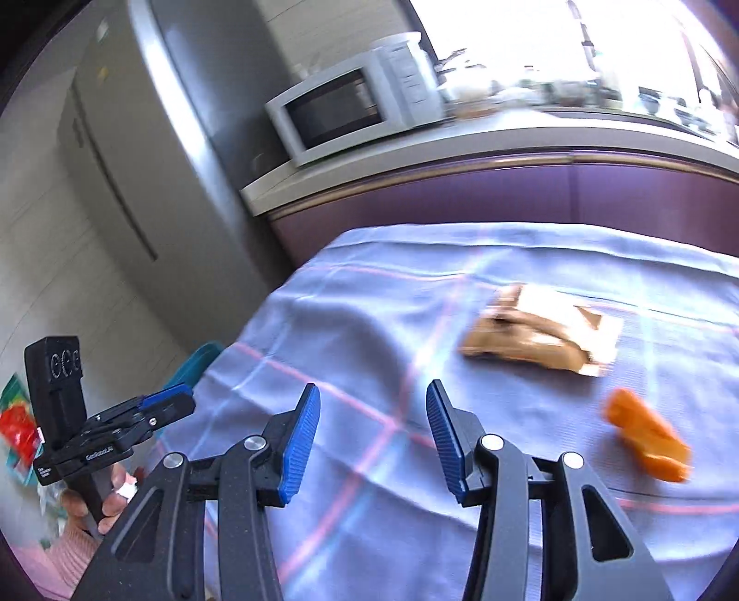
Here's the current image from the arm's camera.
Q1. Distance of the surface at column 189, row 162 from the lens? Tell me briefly.
A1. 491 mm or so.

Q2. Estimate depth: the surface at column 485, row 394. Answer in a sentence.
A2. The surface at column 485, row 394 sits about 169 mm away.

Q3. What distance is the surface at column 402, row 203 from the camera at? Tell me briefly.
A3. Roughly 552 mm.

Q4. Tell me the distance between the camera and the surface at column 242, row 212. Answer in a sentence.
A4. It's 649 mm away.

Q5. The surface at column 272, row 256 is how far from the camera? Answer in a sentence.
A5. It's about 748 mm away.

Q6. Could you estimate how far the surface at column 301, row 177 is from the camera? Tell me briefly.
A6. Depth: 621 mm.

Q7. what is distance of the surface at column 441, row 554 to the camera
Tell me briefly.
A7. Maybe 107 mm.

